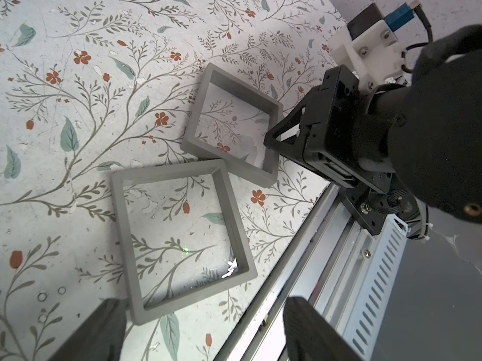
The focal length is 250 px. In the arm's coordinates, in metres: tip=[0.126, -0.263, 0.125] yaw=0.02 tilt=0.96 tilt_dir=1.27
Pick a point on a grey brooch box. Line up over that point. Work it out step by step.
Grey brooch box: pixel (219, 82)
Where the gripper would land: (148, 299)
Offset right in the picture: about 0.062 m
Offset up in the picture: about 0.223 m
Picture right, in the arm's axes = (cos(yaw), sin(yaw)) = (cos(0.02), sin(0.02)) = (1.000, 0.020)
Picture up, in the arm's axes = (-sin(yaw), cos(yaw)) = (-0.020, 1.000)
Move = offset right * picture right + offset up * picture up = 0.062 * (1.000, 0.020) + 0.223 * (-0.020, 1.000) = (0.058, 0.224) m
New position = tip + move = (0.126, -0.263) + (0.058, 0.224) = (0.184, -0.039) m
Length of the move = sqrt(0.058^2 + 0.224^2) = 0.231 m
Lined up to begin with (within 0.02 m)? 0.231 >= 0.02, so no
